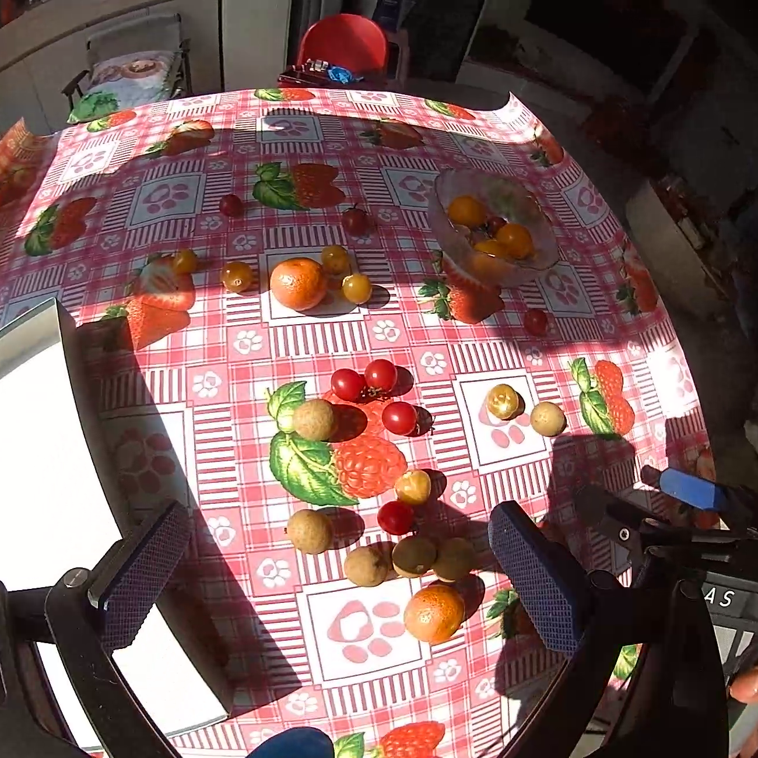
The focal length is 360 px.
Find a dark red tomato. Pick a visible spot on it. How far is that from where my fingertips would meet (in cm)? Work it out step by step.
Where the fingertips would meet: at (336, 491), depth ≈ 13.1 cm
Dark red tomato: at (396, 516), depth ≈ 19.7 cm
Forward = object depth − fingertip depth = 19.7 − 13.1 = 6.6 cm
Right of the fingertips ≈ 3.4 cm
Down from the fingertips ≈ 3.3 cm
Total distance = √(forward² + right² + down²) = √(6.6² + 3.4² + 3.3²) = 8.1 cm
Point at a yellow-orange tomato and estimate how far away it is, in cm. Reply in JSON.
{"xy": [513, 235], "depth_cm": 27.4}
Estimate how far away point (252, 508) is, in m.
0.205
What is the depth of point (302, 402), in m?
0.212
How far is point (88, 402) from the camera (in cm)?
19.7
